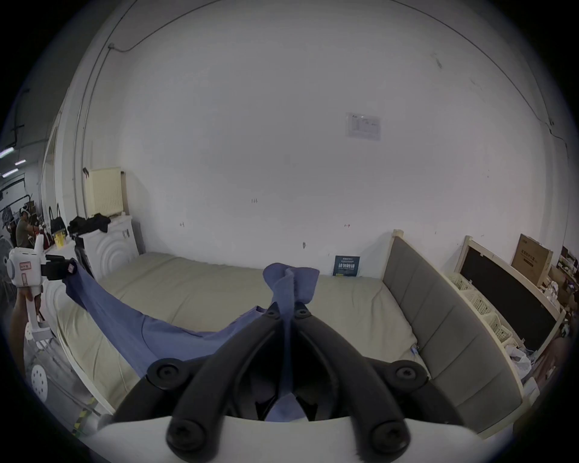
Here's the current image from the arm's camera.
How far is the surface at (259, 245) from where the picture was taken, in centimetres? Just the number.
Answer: 118.2
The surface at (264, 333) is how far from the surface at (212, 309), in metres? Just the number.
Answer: 0.844
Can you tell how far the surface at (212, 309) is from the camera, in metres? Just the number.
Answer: 0.749
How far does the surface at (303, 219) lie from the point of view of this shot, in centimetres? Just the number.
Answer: 109.2
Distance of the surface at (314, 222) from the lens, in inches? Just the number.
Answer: 42.9
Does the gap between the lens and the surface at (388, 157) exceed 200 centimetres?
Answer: nope
